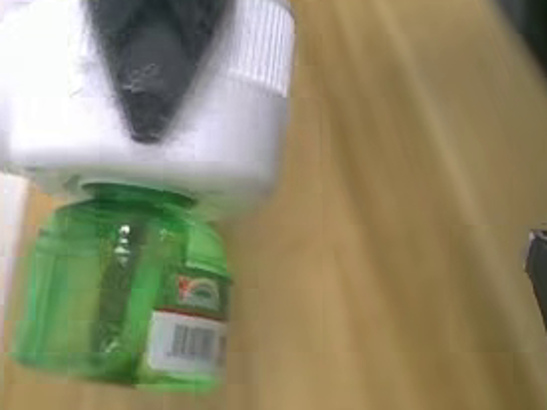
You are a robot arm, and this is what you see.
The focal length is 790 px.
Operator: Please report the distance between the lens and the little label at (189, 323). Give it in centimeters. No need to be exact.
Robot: 12 cm
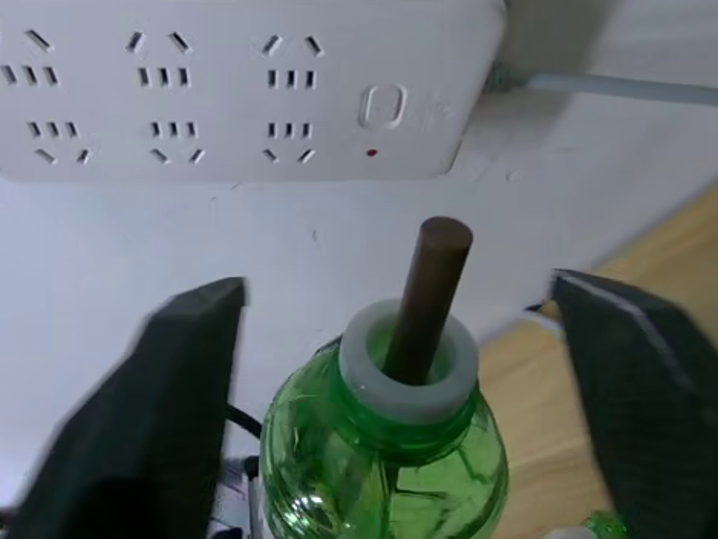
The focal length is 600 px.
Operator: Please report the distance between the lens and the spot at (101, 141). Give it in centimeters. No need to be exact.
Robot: 21 cm
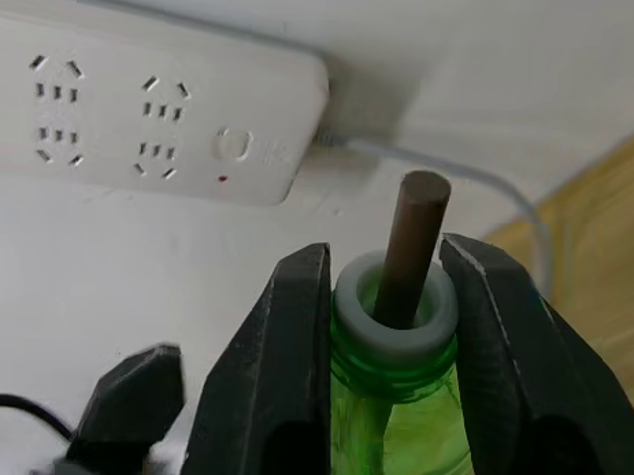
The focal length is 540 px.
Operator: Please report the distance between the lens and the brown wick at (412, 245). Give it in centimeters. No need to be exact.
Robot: 8 cm
